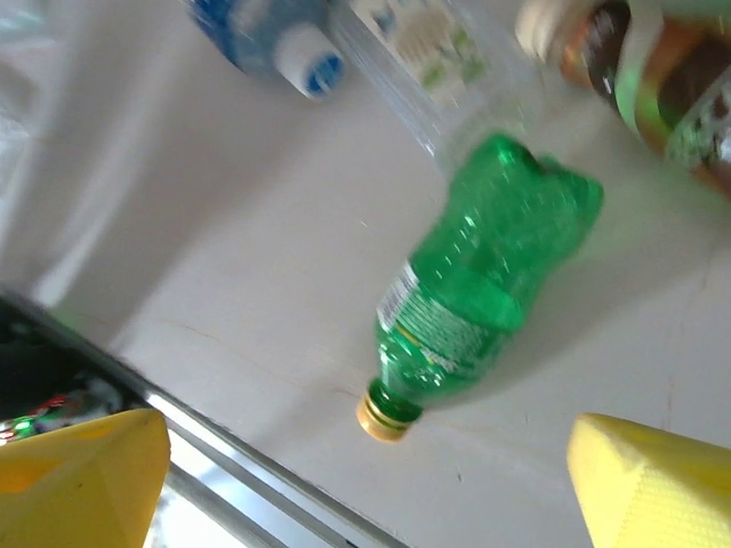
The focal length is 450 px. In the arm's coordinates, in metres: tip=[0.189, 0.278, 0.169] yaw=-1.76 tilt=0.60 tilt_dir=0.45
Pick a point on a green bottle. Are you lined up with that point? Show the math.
Green bottle: at (480, 285)
Going straight down, the gripper lands at: (462, 354)
Offset right in the image ≈ 0.008 m
Offset up in the image ≈ 0.029 m
Image right, in the arm's axes = (cos(yaw), sin(yaw)) = (cos(-1.76), sin(-1.76)) = (-0.188, -0.982)
Image up, in the arm's axes = (-sin(yaw), cos(yaw)) = (0.982, -0.188)
Move = offset right × image right + offset up × image up = 0.008 × (-0.188, -0.982) + 0.029 × (0.982, -0.188) = (0.027, -0.013) m
New position = tip + move = (0.189, 0.278) + (0.027, -0.013) = (0.216, 0.265) m
Distance to move = √(0.027² + (-0.013)²) = 0.030 m
Lined up (within 0.02 m)? 0.030 ≥ 0.02, so no
